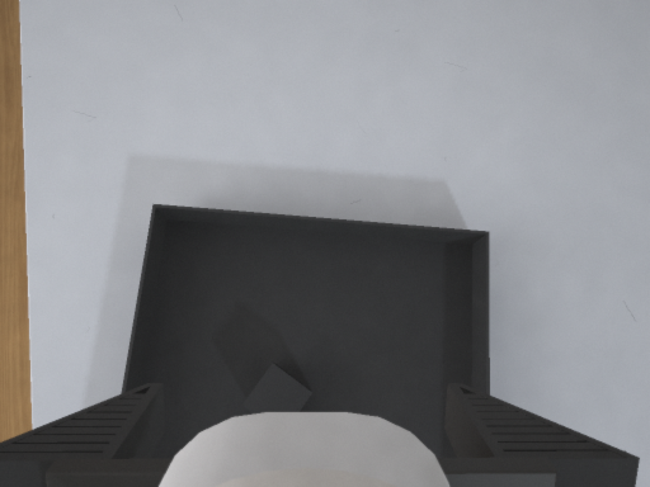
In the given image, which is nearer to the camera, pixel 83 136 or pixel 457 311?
pixel 457 311

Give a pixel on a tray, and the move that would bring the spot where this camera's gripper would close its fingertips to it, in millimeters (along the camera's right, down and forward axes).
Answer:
(309, 317), offset (-5, 1, 203)

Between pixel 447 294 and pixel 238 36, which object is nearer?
pixel 447 294

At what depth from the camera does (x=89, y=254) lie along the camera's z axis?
0.379 metres

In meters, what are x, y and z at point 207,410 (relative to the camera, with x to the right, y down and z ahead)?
(-0.081, 0.116, 0.352)

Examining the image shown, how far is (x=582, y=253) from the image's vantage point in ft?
1.286

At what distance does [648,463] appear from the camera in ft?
1.169

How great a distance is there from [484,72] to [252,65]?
0.195 meters

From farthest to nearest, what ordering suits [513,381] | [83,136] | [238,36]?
[238,36] > [83,136] > [513,381]

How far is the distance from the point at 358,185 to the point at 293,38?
14.2 cm

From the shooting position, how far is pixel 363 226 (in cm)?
36.2

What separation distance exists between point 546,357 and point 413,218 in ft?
0.461

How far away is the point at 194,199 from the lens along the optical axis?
39.2 cm

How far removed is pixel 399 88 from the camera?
1.383ft

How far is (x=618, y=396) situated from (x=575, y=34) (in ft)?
0.985

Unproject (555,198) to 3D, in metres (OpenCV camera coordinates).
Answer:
(0.182, -0.036, 0.402)

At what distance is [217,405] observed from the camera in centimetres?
35.3

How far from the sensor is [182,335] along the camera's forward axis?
36.4cm
